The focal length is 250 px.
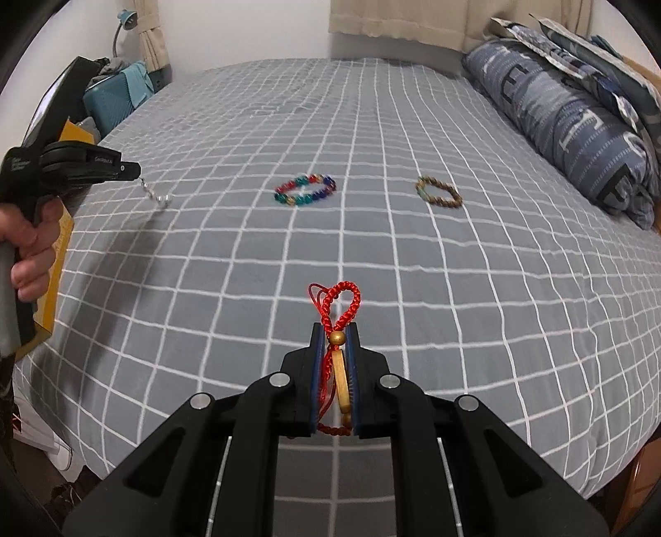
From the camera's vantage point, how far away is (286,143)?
38.1 cm

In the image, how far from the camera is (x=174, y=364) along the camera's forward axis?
0.521 feet

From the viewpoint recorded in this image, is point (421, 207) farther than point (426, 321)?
Yes

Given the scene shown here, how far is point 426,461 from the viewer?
0.138 feet

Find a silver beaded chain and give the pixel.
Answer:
(150, 194)

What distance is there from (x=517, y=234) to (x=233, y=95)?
0.865 m

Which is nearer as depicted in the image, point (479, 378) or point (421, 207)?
point (479, 378)

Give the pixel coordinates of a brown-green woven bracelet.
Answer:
(438, 192)

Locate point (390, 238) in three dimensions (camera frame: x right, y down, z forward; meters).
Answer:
(0.050, -0.029, 0.239)

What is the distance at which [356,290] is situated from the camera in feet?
0.442

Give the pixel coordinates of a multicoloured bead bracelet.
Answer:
[305,190]

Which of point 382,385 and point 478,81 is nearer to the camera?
point 382,385

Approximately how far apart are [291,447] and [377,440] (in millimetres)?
54

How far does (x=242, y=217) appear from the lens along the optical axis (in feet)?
0.834

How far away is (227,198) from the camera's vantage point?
27.8cm

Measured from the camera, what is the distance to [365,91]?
63.3 centimetres

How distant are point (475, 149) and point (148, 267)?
1.882 ft

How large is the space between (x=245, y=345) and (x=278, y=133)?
39.4cm

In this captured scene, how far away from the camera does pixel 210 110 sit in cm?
56.2

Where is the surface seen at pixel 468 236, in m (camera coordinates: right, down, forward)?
(0.141, -0.036, 0.248)

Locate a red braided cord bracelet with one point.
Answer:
[340, 306]
